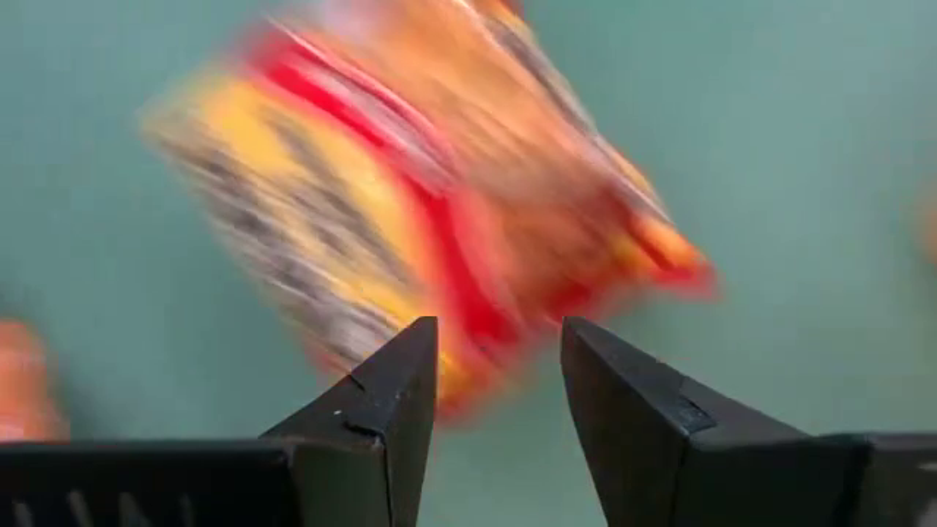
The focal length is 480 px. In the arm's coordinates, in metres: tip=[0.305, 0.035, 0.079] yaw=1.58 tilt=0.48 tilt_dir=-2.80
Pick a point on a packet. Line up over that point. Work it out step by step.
Packet: at (425, 207)
Where the gripper would land: (522, 336)
Gap right in the image ≈ -0.029 m
Gap up in the image ≈ 0.039 m
Image right, in the arm's axes = (cos(yaw), sin(yaw)) = (cos(1.58), sin(1.58)) = (-0.009, 1.000)
Image up, in the arm's axes = (-sin(yaw), cos(yaw)) = (-1.000, -0.009)
Move = gap right * image right + gap up * image up = -0.029 * (-0.009, 1.000) + 0.039 * (-1.000, -0.009) = (-0.039, -0.029) m
Target = tip + move = (0.305, 0.035) + (-0.039, -0.029) = (0.266, 0.006) m
Distance to move = sqrt((-0.039)^2 + (-0.029)^2) = 0.049 m
Lined up to begin with (within 0.02 m)? 0.049 >= 0.02, so no
